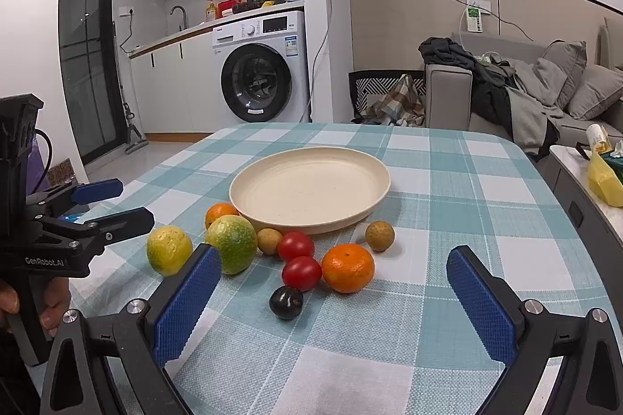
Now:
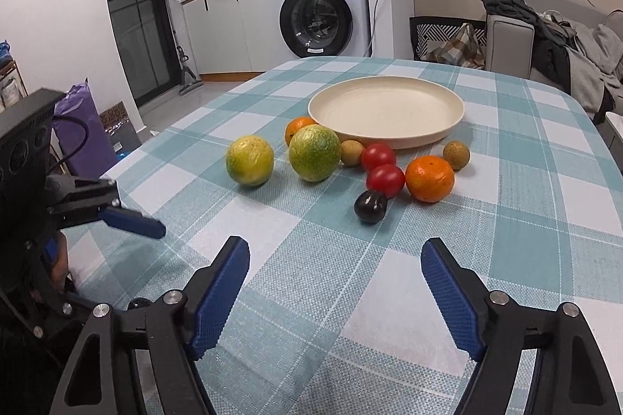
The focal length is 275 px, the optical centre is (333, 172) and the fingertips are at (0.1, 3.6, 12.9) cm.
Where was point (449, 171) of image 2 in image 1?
[366, 259]
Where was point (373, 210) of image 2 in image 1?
[287, 308]
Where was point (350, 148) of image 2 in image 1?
[266, 237]
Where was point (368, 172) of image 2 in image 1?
[285, 264]
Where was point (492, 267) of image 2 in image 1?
[419, 355]
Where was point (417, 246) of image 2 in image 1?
[336, 341]
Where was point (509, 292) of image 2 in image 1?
[437, 380]
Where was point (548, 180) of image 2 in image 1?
[484, 245]
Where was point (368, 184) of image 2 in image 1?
[283, 279]
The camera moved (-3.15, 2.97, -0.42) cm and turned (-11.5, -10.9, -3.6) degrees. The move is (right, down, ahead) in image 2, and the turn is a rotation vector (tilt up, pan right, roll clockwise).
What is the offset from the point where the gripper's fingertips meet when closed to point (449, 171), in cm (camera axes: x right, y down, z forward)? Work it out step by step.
Match in image 1: (366, 259)
Lens distortion: too large to triangulate
Estimated depth ≈ 20.4 cm
Right of the camera ≈ 9.1 cm
Down from the camera ≈ -0.1 cm
Offset = (right, down, depth) - fingertips = (9.1, -0.1, 20.4) - (0.1, 3.6, 12.9) = (9.0, -3.7, 7.5) cm
Would closing now pinch that exact spot? no
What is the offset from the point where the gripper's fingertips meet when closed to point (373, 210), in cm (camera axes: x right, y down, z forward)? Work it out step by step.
Match in image 1: (287, 308)
Lens distortion: too large to triangulate
Estimated depth ≈ 19.8 cm
Right of the camera = (x - centre x) * depth / focal length = (373 - 333) * 19.8 / 275 = 2.9 cm
Down from the camera = (y - centre y) * depth / focal length = (210 - 172) * 19.8 / 275 = 2.7 cm
Offset = (right, down, depth) - fingertips = (2.9, 2.7, 19.8) - (0.1, 3.6, 12.9) = (2.8, -0.9, 6.9) cm
Would closing now pinch that exact spot? no
